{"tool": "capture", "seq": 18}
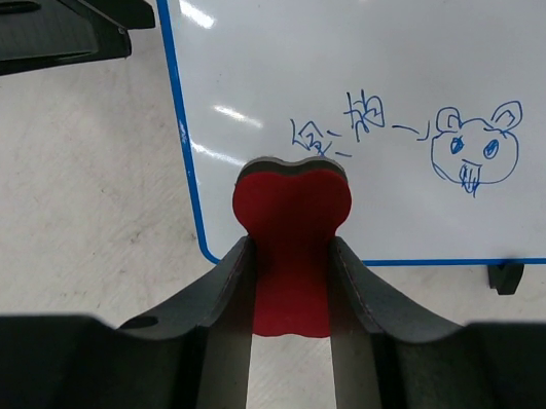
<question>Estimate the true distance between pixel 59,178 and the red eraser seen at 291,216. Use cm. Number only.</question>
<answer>29.3</answer>
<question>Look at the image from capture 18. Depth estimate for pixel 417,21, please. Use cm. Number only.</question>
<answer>21.6</answer>
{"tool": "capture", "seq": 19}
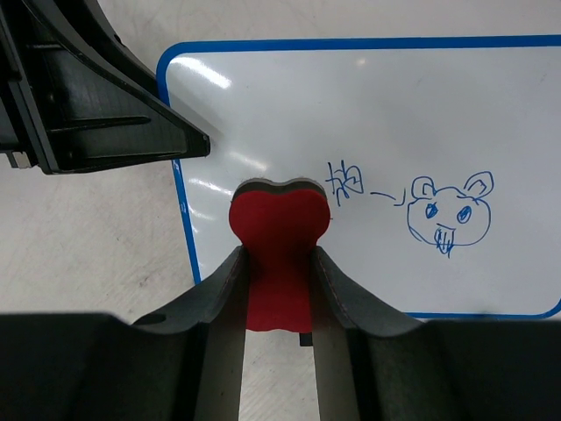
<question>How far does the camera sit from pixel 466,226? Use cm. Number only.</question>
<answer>24.6</answer>
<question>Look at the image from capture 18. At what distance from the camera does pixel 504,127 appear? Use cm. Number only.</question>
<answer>25.0</answer>
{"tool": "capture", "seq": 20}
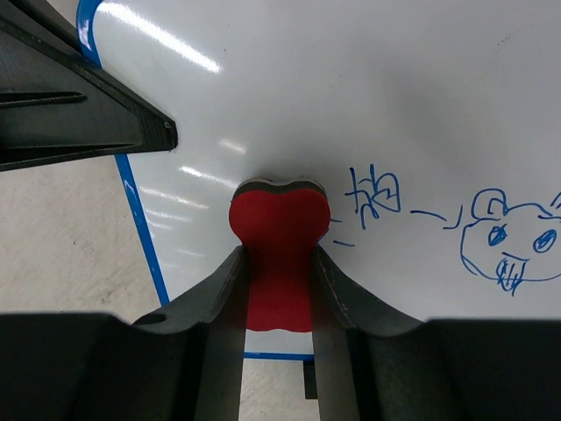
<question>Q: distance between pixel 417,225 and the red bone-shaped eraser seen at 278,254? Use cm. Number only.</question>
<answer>7.2</answer>
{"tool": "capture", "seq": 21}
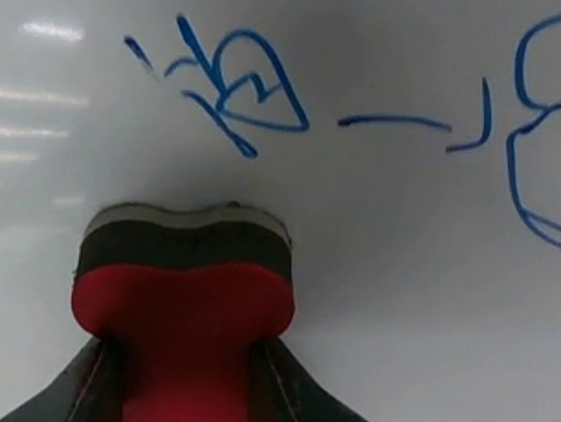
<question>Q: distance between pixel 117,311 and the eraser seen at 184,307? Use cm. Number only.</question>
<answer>1.2</answer>
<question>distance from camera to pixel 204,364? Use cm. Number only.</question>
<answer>13.9</answer>
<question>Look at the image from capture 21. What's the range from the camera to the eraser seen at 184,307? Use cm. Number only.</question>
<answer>13.0</answer>
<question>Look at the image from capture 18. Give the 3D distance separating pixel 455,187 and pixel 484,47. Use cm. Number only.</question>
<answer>9.2</answer>
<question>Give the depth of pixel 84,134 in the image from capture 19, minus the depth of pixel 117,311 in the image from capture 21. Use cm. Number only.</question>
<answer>5.9</answer>
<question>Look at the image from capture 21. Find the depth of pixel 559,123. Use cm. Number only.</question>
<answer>12.5</answer>
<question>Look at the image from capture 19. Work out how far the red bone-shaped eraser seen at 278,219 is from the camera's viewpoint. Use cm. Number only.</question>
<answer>13.3</answer>
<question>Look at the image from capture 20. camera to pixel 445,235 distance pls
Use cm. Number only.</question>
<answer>16.5</answer>
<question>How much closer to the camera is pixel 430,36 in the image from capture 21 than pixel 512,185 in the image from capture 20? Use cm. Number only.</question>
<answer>3.9</answer>
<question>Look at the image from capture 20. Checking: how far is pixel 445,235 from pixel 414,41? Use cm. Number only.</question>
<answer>9.0</answer>
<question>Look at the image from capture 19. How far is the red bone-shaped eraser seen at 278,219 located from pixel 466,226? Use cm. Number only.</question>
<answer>17.6</answer>
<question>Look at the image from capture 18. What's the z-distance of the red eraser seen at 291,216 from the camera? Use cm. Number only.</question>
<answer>13.5</answer>
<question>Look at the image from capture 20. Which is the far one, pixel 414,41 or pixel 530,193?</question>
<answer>pixel 530,193</answer>
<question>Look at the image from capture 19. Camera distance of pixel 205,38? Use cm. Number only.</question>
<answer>36.4</answer>
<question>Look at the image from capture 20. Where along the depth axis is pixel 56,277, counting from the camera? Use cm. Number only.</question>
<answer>26.6</answer>
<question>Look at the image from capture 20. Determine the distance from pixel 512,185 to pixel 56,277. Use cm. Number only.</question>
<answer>30.8</answer>
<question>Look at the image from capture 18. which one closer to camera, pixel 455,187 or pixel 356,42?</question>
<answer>pixel 356,42</answer>
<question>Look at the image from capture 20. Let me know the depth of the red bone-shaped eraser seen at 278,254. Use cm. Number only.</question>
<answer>13.7</answer>
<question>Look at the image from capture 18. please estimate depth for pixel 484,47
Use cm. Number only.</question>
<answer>22.4</answer>
